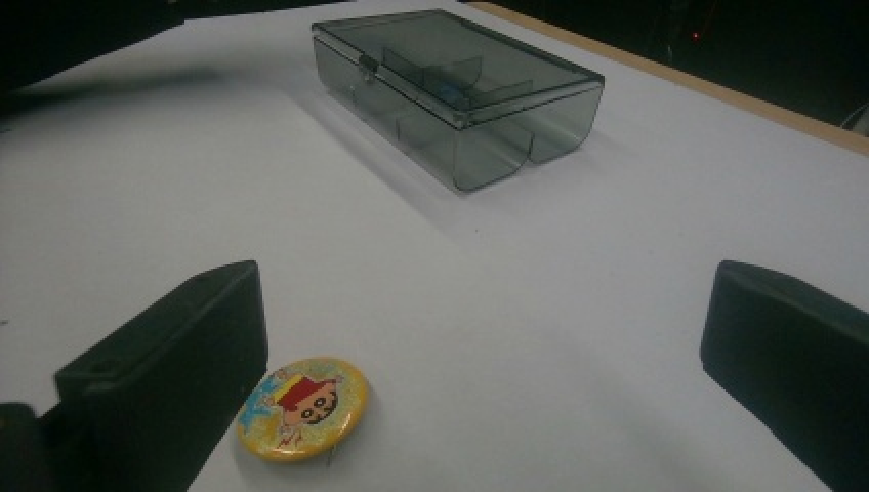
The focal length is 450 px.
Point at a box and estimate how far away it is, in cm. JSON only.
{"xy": [480, 105], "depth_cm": 23.7}
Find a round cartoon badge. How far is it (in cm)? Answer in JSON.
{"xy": [302, 408], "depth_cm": 14.7}
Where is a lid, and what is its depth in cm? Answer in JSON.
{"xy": [466, 70], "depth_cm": 37.0}
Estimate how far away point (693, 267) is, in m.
0.226
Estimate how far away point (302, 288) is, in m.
0.203
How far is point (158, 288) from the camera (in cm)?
19.8
